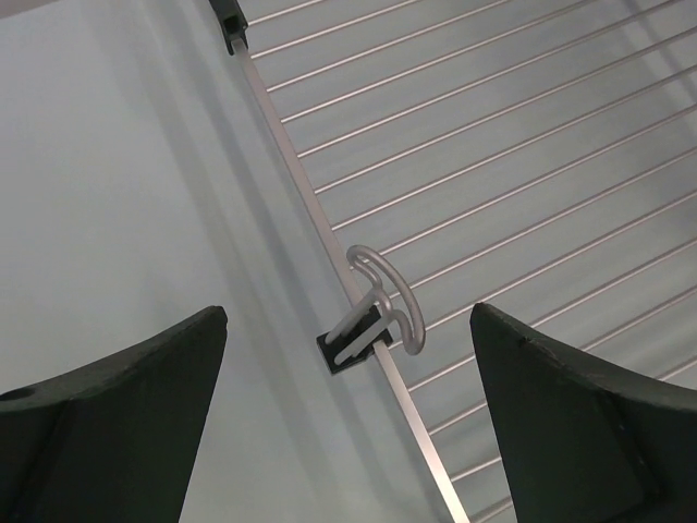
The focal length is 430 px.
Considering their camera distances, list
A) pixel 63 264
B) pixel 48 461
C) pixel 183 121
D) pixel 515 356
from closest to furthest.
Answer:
pixel 48 461
pixel 515 356
pixel 63 264
pixel 183 121

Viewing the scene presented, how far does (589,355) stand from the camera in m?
0.090

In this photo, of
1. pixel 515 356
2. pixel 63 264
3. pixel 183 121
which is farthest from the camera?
pixel 183 121

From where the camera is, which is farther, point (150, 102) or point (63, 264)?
point (150, 102)

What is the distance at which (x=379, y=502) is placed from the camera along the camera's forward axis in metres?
0.243

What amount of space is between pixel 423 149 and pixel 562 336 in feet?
0.500

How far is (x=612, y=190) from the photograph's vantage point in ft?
0.953

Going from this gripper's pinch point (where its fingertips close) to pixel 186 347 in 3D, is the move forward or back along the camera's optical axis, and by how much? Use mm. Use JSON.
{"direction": "back", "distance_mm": 27}

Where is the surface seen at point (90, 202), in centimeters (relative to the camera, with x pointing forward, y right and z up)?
(27.1, -16.8, 4.0)

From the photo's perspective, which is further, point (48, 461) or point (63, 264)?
point (63, 264)

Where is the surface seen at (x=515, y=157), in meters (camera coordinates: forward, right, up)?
(0.294, 0.113, 0.074)

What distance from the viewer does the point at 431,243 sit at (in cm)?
27.8

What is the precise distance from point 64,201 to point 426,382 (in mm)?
256

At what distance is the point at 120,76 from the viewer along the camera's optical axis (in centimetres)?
29.2

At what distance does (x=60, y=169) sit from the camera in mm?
275

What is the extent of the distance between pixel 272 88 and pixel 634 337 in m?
0.291

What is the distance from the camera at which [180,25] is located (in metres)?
0.303

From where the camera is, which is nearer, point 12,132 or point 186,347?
point 186,347

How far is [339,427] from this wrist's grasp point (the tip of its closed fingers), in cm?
12.8

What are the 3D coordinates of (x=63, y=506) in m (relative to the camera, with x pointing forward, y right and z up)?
(0.075, -0.051, -0.043)

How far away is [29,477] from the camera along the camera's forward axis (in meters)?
0.067

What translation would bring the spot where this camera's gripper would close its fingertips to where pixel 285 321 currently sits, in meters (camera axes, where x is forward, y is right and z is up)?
(0.112, -0.039, -0.017)

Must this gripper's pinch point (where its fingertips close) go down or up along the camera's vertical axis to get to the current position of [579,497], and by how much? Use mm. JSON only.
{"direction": "down", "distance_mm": 23}

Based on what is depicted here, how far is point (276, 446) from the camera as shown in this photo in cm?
24.6

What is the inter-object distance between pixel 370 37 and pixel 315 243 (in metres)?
0.160

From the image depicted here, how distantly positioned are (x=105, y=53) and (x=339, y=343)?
26.7cm
